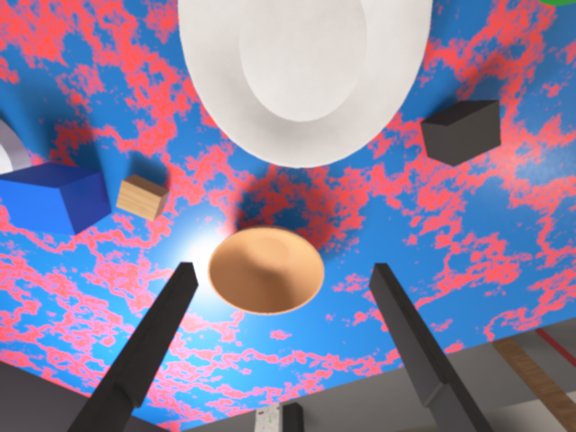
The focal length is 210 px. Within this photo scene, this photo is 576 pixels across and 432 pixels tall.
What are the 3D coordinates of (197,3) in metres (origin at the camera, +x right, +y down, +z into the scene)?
(-0.065, -0.153, 0.148)

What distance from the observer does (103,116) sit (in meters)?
0.195

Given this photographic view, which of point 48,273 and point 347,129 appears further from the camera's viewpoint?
point 48,273

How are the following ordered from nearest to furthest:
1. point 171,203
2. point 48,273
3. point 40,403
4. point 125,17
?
point 125,17 → point 171,203 → point 48,273 → point 40,403

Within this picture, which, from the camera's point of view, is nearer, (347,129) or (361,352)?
(347,129)

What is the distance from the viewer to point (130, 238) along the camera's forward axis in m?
0.262

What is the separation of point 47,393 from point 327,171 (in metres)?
0.692

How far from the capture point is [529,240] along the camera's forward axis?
0.922 ft

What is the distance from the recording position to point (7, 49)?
0.559 feet

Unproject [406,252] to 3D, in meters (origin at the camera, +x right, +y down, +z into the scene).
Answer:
(0.164, 0.051, 0.285)

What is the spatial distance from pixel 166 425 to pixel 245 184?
72.6cm

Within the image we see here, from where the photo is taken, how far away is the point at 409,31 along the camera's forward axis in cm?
15.8

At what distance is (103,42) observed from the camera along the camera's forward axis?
17.0 cm

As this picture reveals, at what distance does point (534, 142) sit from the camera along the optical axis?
8.58 inches

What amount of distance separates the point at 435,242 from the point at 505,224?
8.8cm

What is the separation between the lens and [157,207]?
0.221 meters

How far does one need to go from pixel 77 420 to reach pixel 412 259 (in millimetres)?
334
